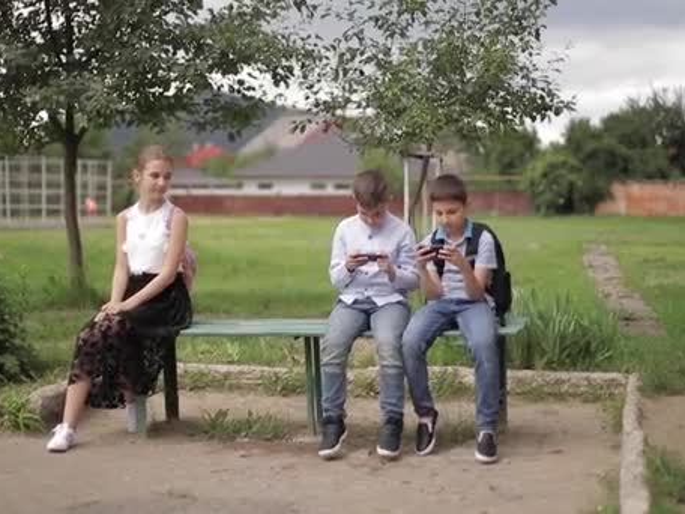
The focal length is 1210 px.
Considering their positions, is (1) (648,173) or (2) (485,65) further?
(1) (648,173)

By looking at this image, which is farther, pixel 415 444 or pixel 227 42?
pixel 227 42

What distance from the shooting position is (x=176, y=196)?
76.3 m

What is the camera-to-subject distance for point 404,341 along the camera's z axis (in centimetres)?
597

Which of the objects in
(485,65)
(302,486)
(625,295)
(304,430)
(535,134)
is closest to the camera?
(302,486)

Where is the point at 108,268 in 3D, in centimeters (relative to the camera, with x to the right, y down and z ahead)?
(-395, 19, 2043)

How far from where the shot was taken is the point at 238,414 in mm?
7006

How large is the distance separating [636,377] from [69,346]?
4.38m

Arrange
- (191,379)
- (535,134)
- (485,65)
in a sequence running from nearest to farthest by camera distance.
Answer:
(191,379) → (485,65) → (535,134)

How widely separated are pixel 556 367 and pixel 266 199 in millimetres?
61684

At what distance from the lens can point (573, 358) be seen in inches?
317

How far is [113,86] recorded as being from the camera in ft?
36.4

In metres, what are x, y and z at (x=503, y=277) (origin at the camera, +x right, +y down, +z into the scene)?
(0.83, 0.10, 6.24)

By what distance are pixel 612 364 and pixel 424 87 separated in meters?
3.20

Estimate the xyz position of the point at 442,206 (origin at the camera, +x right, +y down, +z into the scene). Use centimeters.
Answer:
(50, -25, 606)

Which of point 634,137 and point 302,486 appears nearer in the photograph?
point 302,486

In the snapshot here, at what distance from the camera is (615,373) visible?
7.70 meters

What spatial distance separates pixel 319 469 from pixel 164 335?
122cm

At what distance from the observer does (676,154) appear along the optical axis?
66.5 m

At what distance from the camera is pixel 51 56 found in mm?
11754

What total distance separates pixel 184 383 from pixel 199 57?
15.5 feet

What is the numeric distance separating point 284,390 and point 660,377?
2.34 m

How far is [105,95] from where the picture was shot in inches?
426
